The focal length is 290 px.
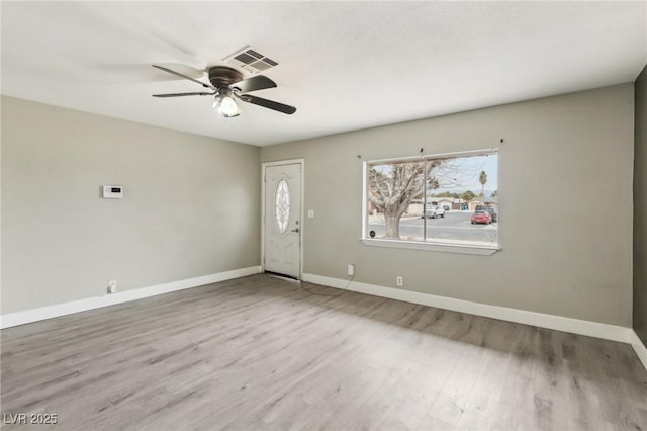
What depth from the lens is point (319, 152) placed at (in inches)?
205

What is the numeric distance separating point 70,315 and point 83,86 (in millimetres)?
2741

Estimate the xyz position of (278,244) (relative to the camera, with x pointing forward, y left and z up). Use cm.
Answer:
(586, 89, -57)

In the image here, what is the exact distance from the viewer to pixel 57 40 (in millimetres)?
2160

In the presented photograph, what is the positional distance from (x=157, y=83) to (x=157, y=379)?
2.68m

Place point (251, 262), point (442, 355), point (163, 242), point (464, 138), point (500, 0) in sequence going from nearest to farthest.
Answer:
point (500, 0) → point (442, 355) → point (464, 138) → point (163, 242) → point (251, 262)

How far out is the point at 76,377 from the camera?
2.33 m

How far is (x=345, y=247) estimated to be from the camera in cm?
489

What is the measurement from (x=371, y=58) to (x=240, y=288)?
396 centimetres

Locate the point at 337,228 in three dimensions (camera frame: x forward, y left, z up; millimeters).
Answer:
(5000, -232, -214)

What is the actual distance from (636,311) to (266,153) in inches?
223

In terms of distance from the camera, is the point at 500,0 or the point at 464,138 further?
the point at 464,138

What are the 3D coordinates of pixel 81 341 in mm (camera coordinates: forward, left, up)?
(2961, 2434, -1265)

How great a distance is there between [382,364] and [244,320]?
5.80ft

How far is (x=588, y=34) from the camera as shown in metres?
2.06

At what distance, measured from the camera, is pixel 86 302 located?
387 centimetres

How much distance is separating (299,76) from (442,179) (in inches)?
93.6

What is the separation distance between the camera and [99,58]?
2.42 m

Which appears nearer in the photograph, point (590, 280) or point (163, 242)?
point (590, 280)

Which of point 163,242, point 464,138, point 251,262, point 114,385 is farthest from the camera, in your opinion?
point 251,262

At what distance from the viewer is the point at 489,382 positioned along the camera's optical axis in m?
2.27

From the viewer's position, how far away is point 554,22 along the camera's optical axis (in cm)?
193
